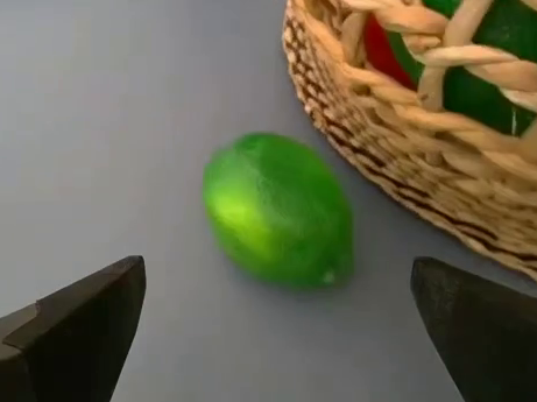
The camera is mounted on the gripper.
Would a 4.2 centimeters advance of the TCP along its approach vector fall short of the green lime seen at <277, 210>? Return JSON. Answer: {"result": false}
